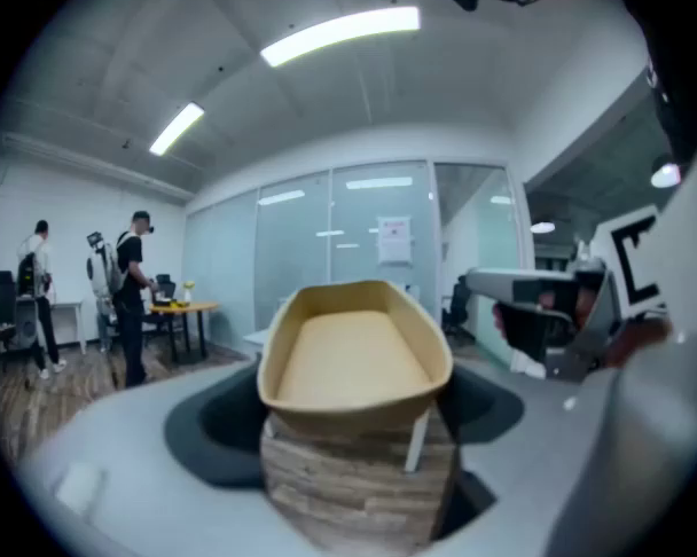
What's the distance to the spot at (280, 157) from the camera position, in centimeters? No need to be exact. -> 199
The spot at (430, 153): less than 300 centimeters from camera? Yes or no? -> Yes.
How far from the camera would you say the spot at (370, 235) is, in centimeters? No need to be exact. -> 167
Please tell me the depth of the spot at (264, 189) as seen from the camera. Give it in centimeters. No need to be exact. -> 205
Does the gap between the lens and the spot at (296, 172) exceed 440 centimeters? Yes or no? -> No.
